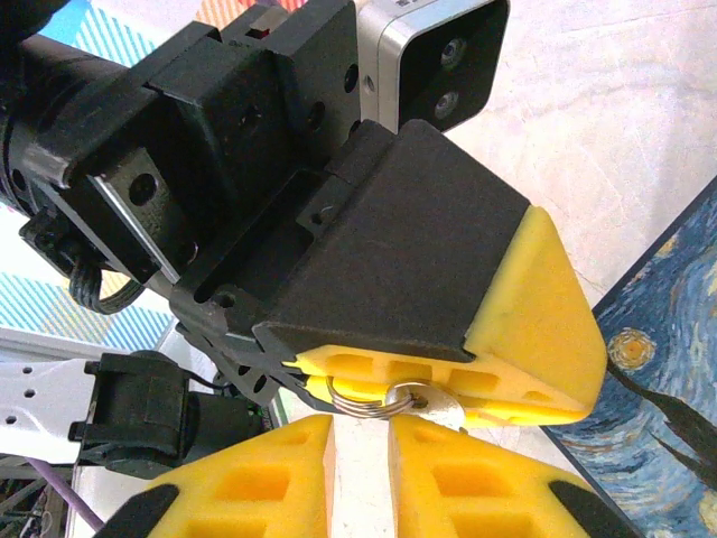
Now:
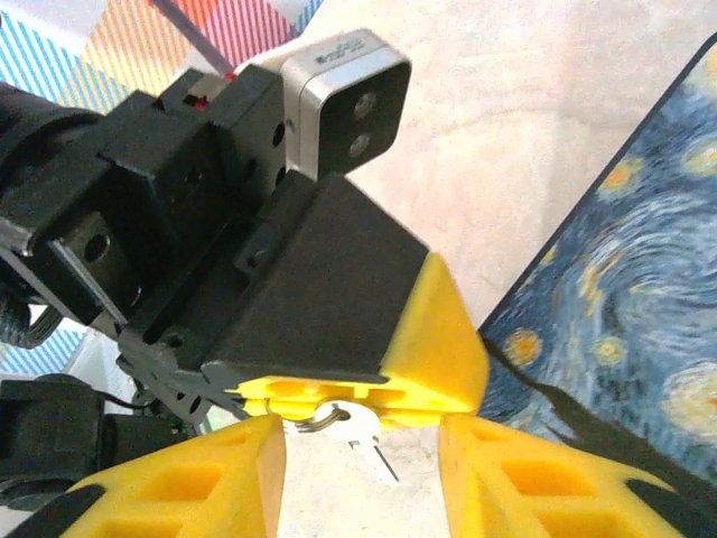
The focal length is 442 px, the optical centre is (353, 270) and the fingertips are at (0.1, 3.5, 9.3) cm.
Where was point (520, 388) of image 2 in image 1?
[626, 395]
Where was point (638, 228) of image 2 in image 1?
out of view
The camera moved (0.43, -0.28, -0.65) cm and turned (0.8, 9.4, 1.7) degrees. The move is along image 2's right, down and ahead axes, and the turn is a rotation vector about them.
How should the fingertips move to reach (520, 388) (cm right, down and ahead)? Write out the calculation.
Match in image 1: (626, 395)
Lens distortion: small, but the parallax is too slight for a reliable depth
Depth ≈ 15.4 cm
Right of the camera = (x - centre x) × depth / focal length = (520 - 353) × 15.4 / 442 = 5.8 cm
Down from the camera = (y - centre y) × depth / focal length = (388 - 270) × 15.4 / 442 = 4.1 cm
Offset = (right, down, depth) - fingertips = (5.8, 4.1, 15.4) - (0.1, 3.5, 9.3) = (5.7, 0.6, 6.1) cm
Would closing now pinch that exact spot? no
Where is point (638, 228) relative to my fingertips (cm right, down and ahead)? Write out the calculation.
Match in image 1: out of view, so can't triangulate
Depth ≈ 14.5 cm
Right of the camera ≈ 9.5 cm
Down from the camera ≈ -1.4 cm
Offset = (right, down, depth) - fingertips = (9.5, -1.4, 14.5) - (0.1, 3.5, 9.3) = (9.4, -4.9, 5.2) cm
Would closing now pinch that exact spot? no
